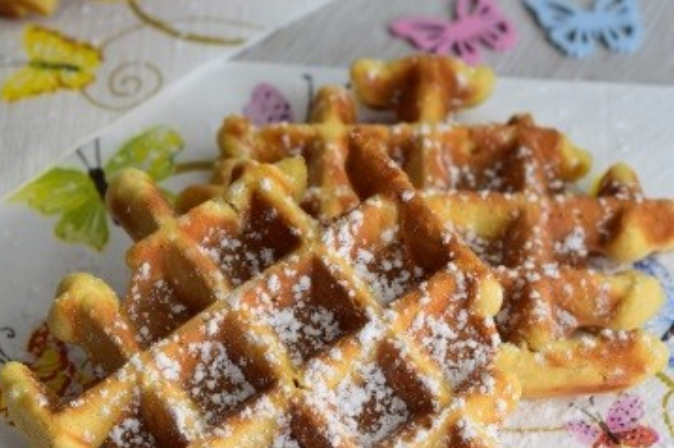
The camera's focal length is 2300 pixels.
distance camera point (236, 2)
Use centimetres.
66.5 centimetres
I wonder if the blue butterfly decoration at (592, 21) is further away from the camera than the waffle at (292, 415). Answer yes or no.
Yes
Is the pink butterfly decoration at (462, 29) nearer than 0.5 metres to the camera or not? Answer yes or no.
No
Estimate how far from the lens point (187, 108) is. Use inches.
25.1 inches
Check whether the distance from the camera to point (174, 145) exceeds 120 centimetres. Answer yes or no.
No
